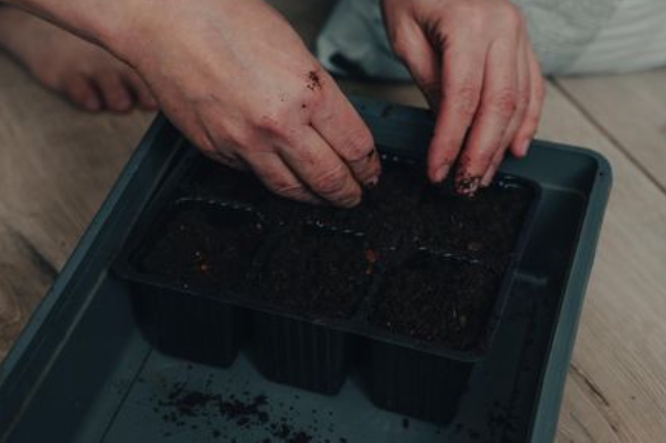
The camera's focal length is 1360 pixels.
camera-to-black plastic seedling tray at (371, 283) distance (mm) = 597
